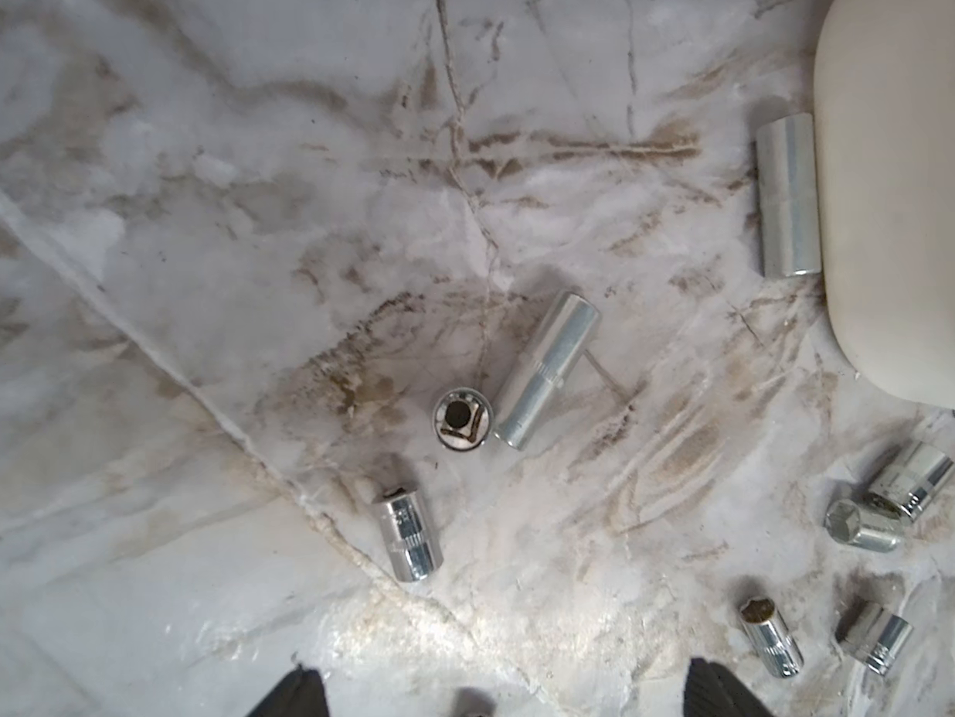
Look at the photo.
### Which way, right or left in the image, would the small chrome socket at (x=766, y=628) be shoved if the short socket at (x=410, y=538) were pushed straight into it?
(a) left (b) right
b

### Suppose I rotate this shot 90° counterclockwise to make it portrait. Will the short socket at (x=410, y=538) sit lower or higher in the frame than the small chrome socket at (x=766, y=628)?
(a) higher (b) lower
b

